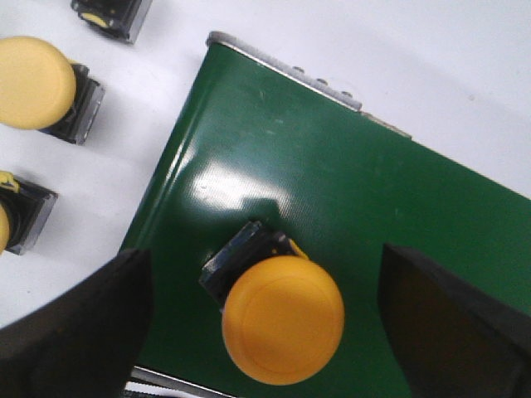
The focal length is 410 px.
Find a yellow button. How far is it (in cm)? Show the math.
Position in the image: (284, 311)
Edge pixels: (222, 320), (343, 320)
Size in pixels = 343 - 222 = 121 px
True size ≈ 3.8 cm
Distance from the camera = focal length · true size / size in pixels = 410 · 3.8 / 121 = 12.9 cm
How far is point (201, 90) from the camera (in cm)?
19.0
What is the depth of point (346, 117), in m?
0.20
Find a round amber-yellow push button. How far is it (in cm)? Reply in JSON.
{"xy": [4, 221], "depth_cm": 17.2}
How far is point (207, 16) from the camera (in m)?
0.26
